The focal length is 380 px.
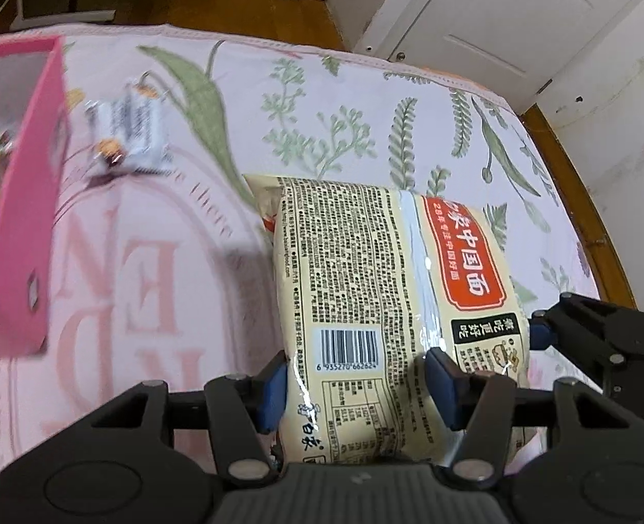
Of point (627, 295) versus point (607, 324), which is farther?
point (627, 295)

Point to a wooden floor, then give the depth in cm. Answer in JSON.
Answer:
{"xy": [334, 24], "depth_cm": 140.0}

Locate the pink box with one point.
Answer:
(21, 220)

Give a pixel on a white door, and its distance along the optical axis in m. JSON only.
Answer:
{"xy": [483, 14], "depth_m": 1.131}

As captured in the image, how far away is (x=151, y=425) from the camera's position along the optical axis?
7.5 cm

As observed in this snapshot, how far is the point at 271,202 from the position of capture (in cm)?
17.8

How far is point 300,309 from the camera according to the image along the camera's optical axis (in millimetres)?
150

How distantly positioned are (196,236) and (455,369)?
0.227 metres

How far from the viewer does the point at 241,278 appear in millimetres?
286

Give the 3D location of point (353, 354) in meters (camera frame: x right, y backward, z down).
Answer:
(0.012, -0.147, 0.036)

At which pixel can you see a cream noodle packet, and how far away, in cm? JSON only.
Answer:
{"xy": [354, 271], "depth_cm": 16.5}

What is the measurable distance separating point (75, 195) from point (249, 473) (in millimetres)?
293

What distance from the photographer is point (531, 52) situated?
1.300m

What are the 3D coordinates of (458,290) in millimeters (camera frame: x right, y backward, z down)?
(66, -179, 14)

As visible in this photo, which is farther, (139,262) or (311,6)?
(311,6)

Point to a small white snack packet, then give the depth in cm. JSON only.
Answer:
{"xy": [134, 127], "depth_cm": 28.1}

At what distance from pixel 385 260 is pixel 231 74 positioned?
1.072 ft

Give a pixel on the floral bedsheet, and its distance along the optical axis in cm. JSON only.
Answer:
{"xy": [303, 96], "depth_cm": 40.7}

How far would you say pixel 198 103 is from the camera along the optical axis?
1.150 ft

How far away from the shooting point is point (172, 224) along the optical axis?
28.6cm

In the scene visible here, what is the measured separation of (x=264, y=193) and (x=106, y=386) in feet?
0.546

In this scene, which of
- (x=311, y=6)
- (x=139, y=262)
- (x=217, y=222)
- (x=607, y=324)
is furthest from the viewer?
(x=311, y=6)

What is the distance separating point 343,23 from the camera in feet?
4.425
